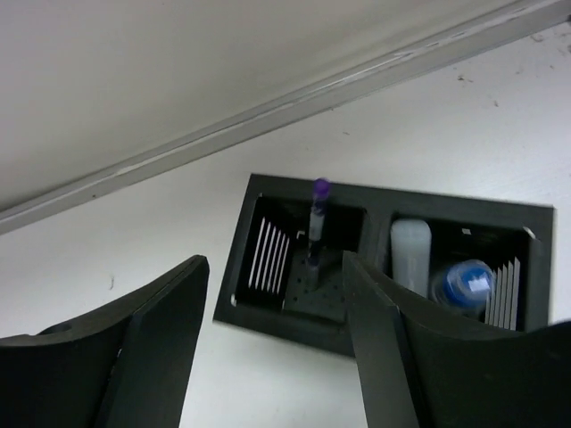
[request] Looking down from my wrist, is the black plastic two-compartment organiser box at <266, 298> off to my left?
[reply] yes
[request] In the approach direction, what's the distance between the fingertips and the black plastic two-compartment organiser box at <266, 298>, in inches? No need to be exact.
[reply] Ignoring sideways offset, the black plastic two-compartment organiser box at <266, 298> is ahead of the fingertips along the tool axis by 2 inches.
